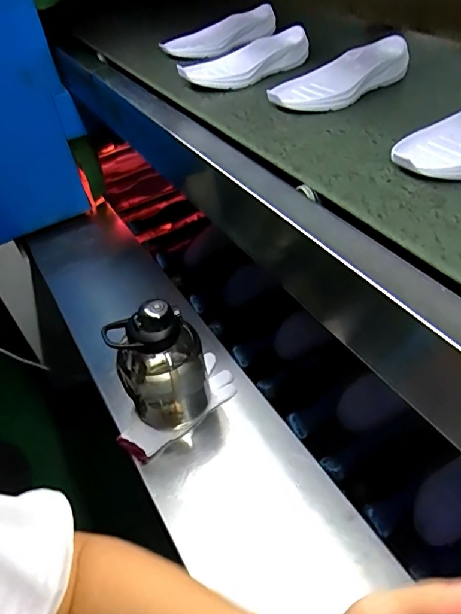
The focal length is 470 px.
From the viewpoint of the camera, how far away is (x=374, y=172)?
1.674 ft

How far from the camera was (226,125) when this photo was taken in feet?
2.020

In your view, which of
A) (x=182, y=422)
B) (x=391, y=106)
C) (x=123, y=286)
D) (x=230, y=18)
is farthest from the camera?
(x=123, y=286)

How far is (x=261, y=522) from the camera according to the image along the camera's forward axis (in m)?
0.676

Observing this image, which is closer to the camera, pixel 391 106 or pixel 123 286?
pixel 391 106

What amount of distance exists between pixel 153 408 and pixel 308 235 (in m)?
0.430

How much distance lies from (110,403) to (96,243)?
437 millimetres

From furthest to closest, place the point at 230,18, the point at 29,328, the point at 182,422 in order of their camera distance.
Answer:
the point at 29,328 > the point at 230,18 > the point at 182,422

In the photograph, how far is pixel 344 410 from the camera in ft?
2.656

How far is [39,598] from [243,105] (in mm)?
609

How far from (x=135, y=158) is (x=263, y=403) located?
899 mm

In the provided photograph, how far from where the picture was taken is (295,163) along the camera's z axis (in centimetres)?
54.0

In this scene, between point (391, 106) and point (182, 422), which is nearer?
point (391, 106)

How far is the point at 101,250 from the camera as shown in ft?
3.533

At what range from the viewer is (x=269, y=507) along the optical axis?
0.683m

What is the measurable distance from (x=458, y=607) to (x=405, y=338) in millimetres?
658

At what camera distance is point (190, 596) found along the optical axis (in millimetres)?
276

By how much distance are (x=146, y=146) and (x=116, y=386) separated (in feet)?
1.719

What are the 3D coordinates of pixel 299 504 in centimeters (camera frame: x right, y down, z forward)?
(9.8, 28.0, 67.3)

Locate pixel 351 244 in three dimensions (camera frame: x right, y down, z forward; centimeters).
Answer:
(10.7, -5.5, 42.0)

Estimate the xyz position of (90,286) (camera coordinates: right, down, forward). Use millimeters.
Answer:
(-299, -43, 1011)

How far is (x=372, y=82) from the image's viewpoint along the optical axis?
663 millimetres

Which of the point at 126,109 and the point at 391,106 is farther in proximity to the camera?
the point at 126,109
